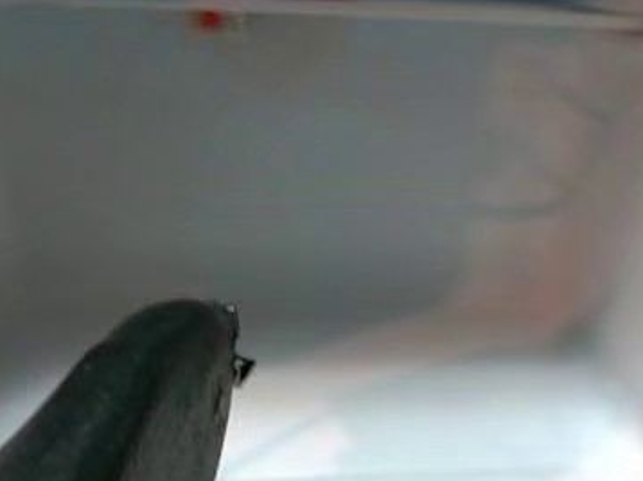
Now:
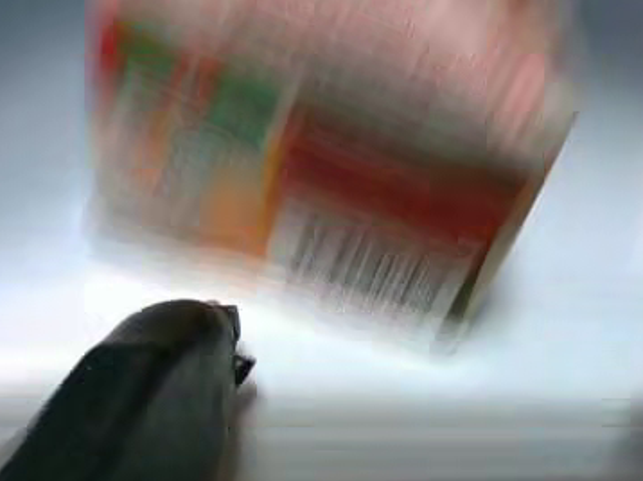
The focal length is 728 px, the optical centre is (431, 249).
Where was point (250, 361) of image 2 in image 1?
on the gripper
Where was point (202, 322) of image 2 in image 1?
on the gripper
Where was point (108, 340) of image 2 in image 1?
on the gripper
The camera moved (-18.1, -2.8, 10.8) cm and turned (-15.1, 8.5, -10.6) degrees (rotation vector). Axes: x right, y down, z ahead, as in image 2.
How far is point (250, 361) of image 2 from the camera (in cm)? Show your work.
Match in image 1: it moves with the camera, so can't triangulate
Estimated depth ≈ 12.4 cm
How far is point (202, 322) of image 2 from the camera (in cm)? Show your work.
Match in image 1: it moves with the camera, so can't triangulate
Estimated depth ≈ 8.6 cm
